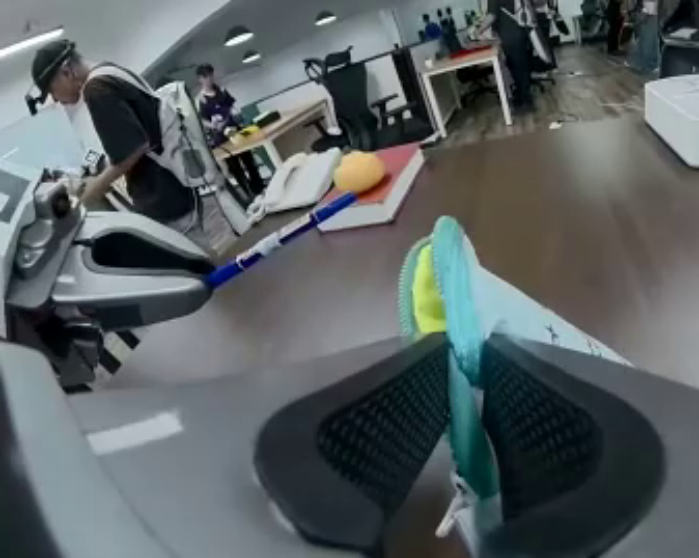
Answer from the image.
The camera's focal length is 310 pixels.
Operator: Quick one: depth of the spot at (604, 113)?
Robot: ~1.84 m
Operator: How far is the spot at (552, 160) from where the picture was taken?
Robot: ~0.46 m
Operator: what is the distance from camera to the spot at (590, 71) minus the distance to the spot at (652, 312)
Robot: ~2.58 m
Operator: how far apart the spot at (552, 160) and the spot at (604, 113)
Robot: ~2.56 m
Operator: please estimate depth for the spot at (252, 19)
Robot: ~4.22 m
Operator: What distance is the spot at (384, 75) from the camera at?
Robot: ~2.44 m
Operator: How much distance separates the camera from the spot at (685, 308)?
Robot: ~0.19 m
